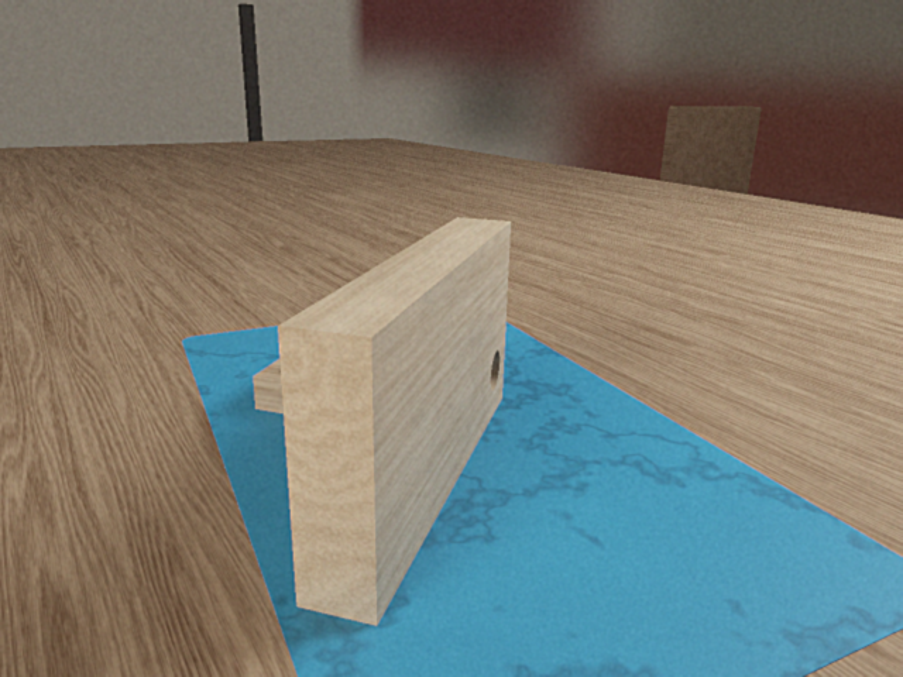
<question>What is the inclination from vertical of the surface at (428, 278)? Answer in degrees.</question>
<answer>approx. 89 deg</answer>
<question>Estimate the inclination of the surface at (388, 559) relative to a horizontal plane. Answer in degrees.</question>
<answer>approx. 90 deg</answer>
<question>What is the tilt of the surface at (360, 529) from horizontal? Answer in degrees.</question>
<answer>approx. 90 deg</answer>
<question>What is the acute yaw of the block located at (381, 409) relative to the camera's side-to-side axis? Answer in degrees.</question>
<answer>approx. 73 deg</answer>
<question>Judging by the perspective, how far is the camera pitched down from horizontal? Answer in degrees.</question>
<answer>approx. 20 deg</answer>
